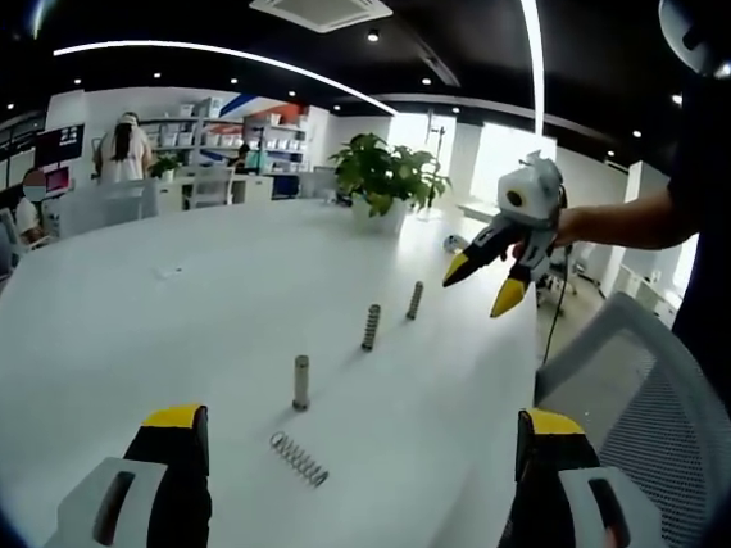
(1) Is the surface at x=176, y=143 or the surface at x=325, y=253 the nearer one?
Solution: The surface at x=325, y=253.
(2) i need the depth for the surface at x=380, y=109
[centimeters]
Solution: 579.2 cm.
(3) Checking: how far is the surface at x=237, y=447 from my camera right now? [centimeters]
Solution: 16.6 cm.
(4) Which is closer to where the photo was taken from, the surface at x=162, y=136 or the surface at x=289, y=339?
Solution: The surface at x=289, y=339.
